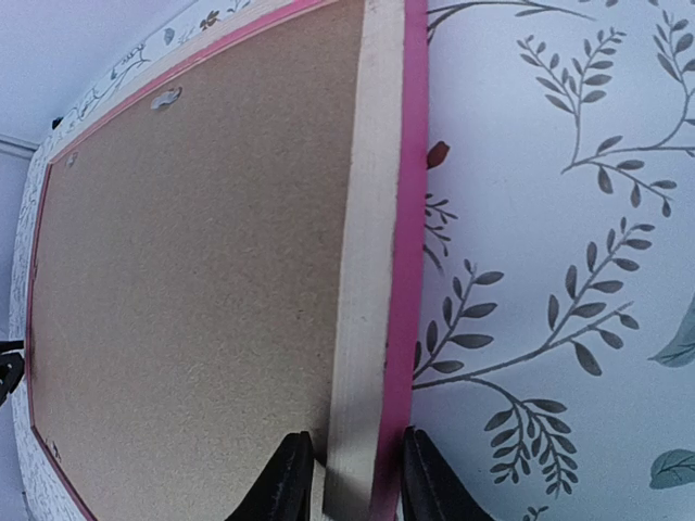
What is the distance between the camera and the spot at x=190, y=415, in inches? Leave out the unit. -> 5.3
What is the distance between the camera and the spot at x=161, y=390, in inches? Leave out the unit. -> 5.8
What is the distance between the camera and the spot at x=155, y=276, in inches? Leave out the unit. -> 6.1
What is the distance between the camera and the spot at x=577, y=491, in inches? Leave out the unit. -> 2.8
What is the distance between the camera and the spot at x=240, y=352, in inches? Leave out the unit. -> 4.8
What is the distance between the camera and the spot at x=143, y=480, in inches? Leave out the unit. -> 5.9
